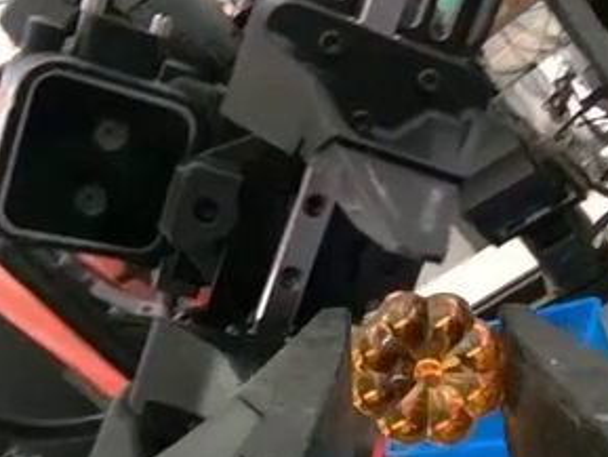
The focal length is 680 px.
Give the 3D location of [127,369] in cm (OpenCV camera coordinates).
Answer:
(-15.3, 12.4, 61.8)

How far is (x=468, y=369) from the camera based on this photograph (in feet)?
0.322

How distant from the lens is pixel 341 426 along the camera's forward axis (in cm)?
6.9

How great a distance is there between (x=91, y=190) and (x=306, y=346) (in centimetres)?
11.7

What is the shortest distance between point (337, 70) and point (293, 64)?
1.2 centimetres

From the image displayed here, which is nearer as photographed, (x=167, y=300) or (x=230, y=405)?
(x=230, y=405)

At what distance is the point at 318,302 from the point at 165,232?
0.144 feet

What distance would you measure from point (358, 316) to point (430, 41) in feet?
0.247

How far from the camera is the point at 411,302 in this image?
0.100 meters

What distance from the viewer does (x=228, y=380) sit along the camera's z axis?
158 millimetres

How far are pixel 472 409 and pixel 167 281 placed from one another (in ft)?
0.363

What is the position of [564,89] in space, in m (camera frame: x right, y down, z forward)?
(0.955, -0.507, 2.404)

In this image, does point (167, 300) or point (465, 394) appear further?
point (167, 300)

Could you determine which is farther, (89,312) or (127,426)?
(89,312)

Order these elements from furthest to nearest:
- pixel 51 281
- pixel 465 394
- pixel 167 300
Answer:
1. pixel 51 281
2. pixel 167 300
3. pixel 465 394

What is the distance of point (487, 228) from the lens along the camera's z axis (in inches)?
19.74

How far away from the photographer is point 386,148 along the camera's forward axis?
139mm

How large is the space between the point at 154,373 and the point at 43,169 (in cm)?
6.0

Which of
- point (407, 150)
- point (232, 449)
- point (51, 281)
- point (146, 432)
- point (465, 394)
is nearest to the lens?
point (232, 449)

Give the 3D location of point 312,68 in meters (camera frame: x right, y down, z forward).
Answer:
(0.002, -0.035, 0.150)

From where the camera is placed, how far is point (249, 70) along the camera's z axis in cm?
15.3

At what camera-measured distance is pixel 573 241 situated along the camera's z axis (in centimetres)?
50.4

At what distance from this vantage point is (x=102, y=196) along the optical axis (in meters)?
0.187
